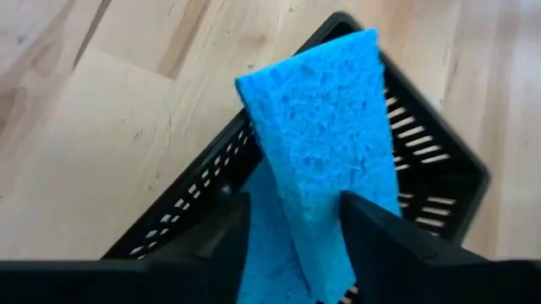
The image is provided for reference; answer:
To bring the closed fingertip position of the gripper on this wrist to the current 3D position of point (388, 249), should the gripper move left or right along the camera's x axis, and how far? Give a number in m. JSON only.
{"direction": "right", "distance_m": 0.020}

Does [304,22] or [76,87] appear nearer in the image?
[76,87]

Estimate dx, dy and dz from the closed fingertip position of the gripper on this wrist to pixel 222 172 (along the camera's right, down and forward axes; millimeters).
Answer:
(-35, -10, 25)

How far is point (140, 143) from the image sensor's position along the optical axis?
128mm

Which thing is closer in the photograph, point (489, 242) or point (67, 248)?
point (67, 248)

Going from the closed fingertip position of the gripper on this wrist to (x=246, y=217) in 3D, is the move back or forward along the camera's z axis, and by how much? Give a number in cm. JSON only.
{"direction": "back", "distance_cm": 1.8}

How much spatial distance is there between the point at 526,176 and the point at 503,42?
112mm

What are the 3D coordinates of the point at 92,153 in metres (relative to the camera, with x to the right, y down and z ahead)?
(-0.080, -0.001, 0.121)

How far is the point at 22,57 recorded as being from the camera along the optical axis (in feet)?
0.38

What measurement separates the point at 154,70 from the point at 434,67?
187 mm

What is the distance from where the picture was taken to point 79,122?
0.395 ft

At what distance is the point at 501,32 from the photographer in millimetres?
227

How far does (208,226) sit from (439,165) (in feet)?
0.36

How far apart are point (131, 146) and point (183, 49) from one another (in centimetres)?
5.5

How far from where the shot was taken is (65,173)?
117 millimetres

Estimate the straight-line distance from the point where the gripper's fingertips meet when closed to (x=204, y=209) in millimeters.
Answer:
49

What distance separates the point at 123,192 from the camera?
12.3 centimetres

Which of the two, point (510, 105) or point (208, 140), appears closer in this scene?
point (208, 140)

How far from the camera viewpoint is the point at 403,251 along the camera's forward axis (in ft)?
0.21

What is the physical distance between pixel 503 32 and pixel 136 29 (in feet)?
0.92

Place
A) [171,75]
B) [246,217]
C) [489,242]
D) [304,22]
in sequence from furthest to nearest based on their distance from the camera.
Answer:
[489,242] → [304,22] → [171,75] → [246,217]

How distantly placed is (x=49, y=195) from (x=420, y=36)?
0.783ft

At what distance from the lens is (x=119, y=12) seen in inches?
5.14

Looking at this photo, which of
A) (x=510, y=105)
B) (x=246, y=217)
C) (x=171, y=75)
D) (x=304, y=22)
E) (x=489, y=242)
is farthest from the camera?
(x=510, y=105)

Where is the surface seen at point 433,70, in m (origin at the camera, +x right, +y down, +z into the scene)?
(0.115, -0.061, 0.195)

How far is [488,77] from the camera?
21.5 cm

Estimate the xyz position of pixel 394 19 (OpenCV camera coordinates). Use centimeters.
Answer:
(8.4, -9.4, 18.8)
